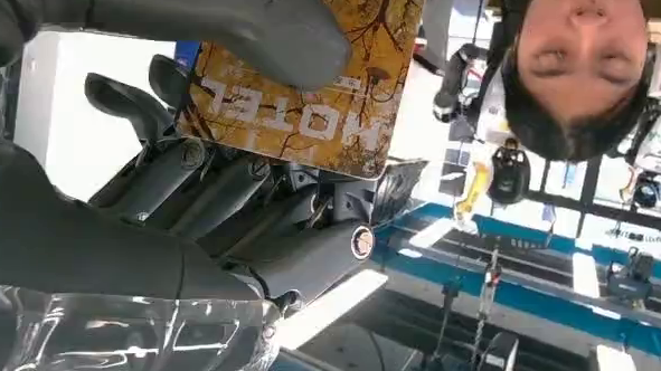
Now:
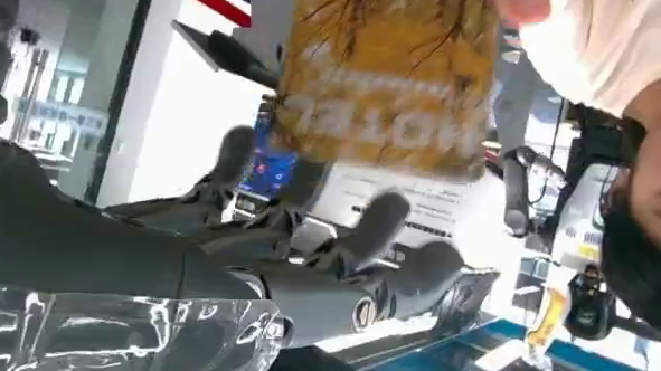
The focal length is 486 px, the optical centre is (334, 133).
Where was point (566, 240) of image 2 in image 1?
[489, 118]
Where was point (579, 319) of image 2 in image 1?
[500, 187]
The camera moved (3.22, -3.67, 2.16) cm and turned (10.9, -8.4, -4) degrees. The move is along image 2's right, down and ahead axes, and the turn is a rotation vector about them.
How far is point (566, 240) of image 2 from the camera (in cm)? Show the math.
Same point in image 1: (489, 118)
Lens distortion: small
Corrected for the turn = (489, 118) rotated by (-10.9, 8.4, 4) degrees = (573, 228)
Parallax in y = 228 - 240 = -12 px
Pixels from centre = 228 - 133 = 95 px
Depth = (focal length * move down - pixels from centre * move ahead) / parallax = (486 * (-3.67) - 95 * 2.16) / (-12) = (-1783.62 - 205.2) / (-12) = -1988.82 / (-12) = 165.7 cm
